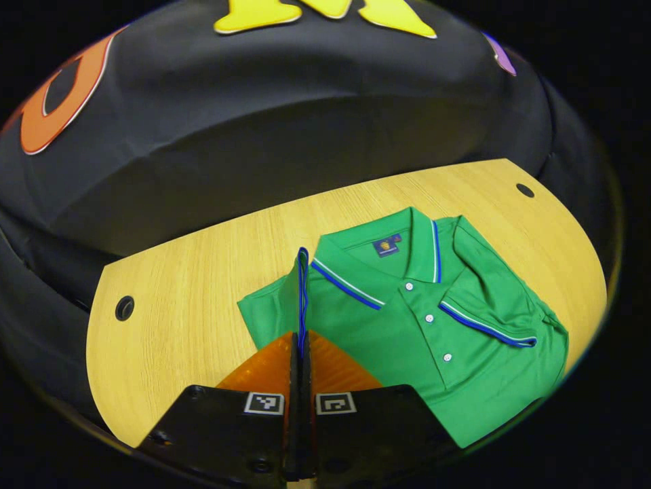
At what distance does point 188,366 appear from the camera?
0.174m

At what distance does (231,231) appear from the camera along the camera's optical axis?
0.324m

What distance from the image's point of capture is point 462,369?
0.468 feet

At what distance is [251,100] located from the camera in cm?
20.1

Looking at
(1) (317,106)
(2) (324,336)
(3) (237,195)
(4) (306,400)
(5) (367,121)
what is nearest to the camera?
(4) (306,400)

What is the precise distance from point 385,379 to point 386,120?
372 mm

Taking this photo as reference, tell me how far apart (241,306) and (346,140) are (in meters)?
0.295

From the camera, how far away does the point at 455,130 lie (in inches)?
12.29

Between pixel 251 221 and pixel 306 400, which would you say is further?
pixel 251 221

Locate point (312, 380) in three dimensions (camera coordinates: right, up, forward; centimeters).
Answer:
(-0.4, -7.1, 8.2)

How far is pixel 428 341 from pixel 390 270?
0.099 meters

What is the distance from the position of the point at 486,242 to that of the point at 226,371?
362mm

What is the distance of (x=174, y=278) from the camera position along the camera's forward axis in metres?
0.269

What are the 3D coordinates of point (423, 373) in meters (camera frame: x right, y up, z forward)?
(0.094, -0.131, 0.151)

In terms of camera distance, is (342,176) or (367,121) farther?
(342,176)

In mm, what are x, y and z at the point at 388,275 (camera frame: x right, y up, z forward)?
(70, -38, 229)

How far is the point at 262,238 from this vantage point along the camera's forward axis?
12.00 inches

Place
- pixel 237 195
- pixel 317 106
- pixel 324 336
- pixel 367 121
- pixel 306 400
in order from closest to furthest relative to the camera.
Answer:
pixel 306 400
pixel 324 336
pixel 317 106
pixel 367 121
pixel 237 195

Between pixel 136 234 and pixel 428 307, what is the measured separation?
18.63 inches

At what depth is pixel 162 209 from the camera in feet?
0.908

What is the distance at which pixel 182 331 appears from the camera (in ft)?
0.684

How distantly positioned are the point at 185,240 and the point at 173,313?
6.16 inches

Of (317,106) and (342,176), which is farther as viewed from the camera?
(342,176)
